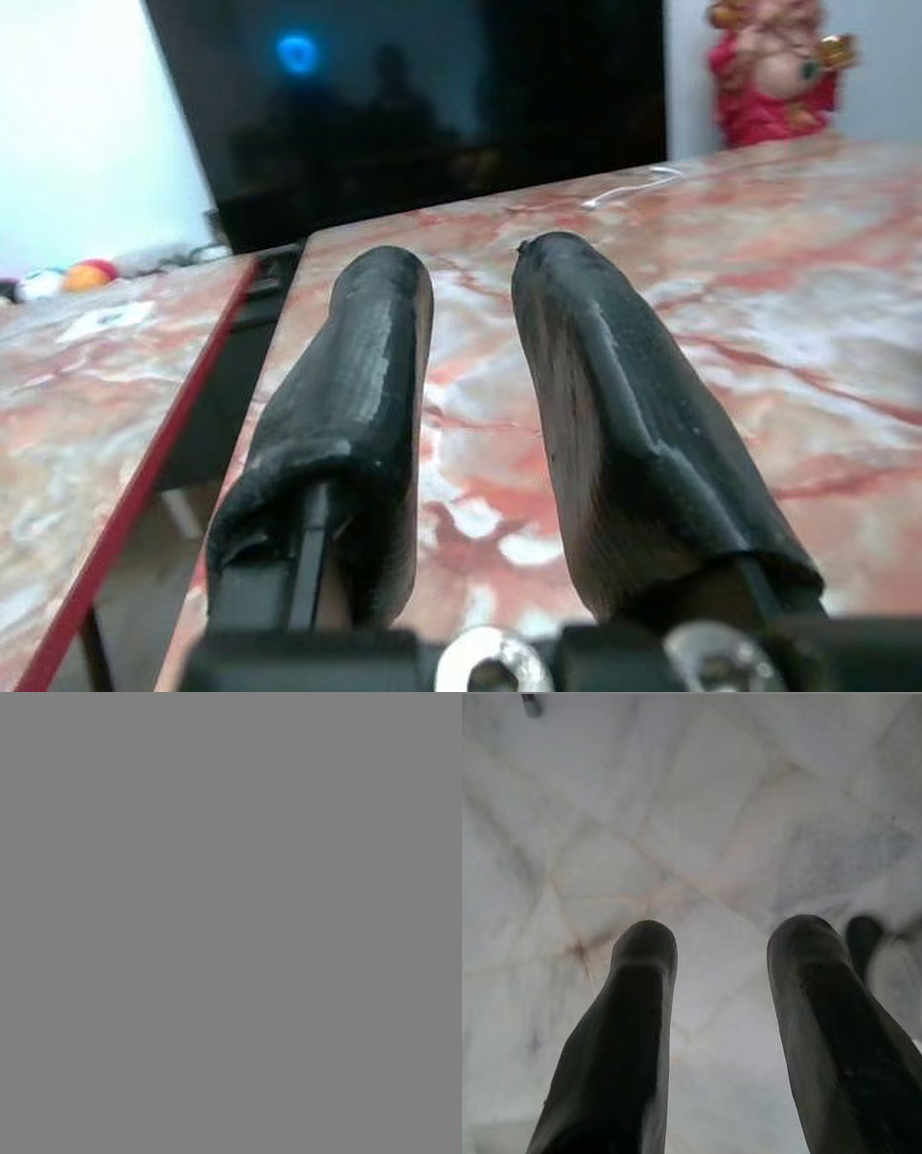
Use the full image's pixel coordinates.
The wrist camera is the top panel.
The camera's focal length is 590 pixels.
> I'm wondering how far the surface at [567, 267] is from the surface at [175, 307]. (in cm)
78.5 cm
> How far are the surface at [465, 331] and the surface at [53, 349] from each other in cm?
50.1 cm
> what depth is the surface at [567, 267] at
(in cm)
8.3 cm
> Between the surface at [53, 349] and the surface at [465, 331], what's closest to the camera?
The surface at [465, 331]
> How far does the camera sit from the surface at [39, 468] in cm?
42.1 cm
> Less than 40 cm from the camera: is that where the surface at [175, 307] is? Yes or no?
No
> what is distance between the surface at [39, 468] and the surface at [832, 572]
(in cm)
49.2 cm
